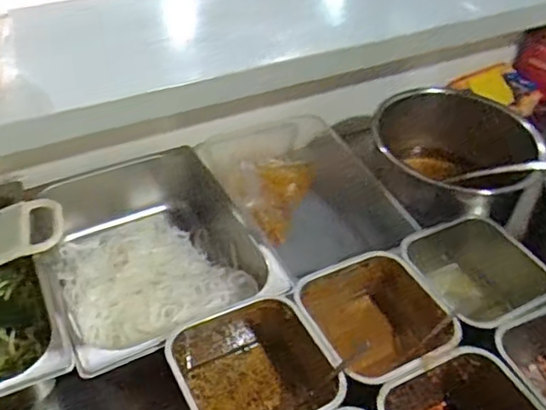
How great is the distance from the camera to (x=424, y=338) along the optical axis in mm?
719

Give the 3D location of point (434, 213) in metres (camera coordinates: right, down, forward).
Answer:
(0.235, 0.013, 0.854)

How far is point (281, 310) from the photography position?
67.5 centimetres

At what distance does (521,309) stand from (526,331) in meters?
0.036

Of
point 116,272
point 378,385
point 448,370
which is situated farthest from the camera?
point 116,272

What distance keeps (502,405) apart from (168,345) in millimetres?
364

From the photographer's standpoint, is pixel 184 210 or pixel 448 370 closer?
pixel 448 370

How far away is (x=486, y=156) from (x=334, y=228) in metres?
0.280

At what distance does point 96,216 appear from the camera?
864mm

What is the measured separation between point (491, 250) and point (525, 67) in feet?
2.070

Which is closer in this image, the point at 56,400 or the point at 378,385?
the point at 378,385

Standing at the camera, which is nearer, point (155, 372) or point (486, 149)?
point (155, 372)

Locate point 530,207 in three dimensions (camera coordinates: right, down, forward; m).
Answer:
(0.405, 0.005, 0.920)

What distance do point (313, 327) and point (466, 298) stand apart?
1.046ft

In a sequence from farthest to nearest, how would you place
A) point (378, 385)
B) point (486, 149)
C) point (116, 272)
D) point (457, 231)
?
point (486, 149) → point (457, 231) → point (116, 272) → point (378, 385)

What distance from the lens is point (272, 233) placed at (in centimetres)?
89.3

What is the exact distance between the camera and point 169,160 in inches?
34.32

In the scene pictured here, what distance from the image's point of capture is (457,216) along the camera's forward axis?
83.9cm

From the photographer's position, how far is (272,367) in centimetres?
69.7

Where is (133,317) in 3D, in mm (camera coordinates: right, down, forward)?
(-173, 140, 725)

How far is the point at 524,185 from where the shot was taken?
0.904 meters

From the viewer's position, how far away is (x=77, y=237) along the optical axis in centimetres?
86.4

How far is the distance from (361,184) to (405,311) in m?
0.271
